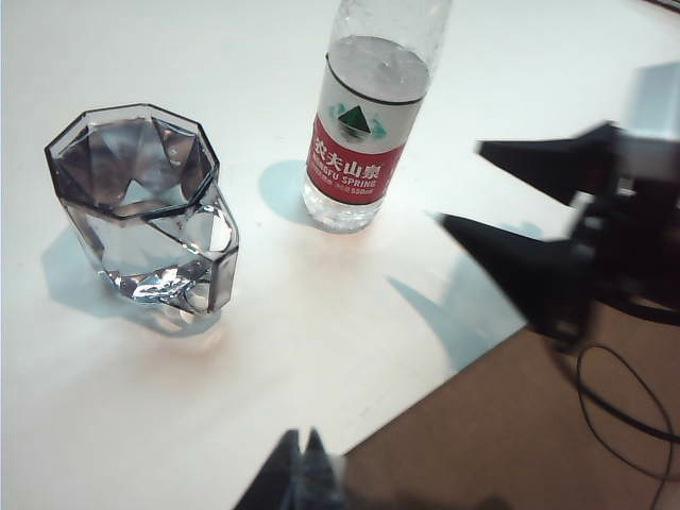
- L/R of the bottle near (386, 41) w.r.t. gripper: Right.
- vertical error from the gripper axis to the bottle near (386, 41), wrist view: 0.054 metres up.
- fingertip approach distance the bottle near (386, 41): 0.222 metres.
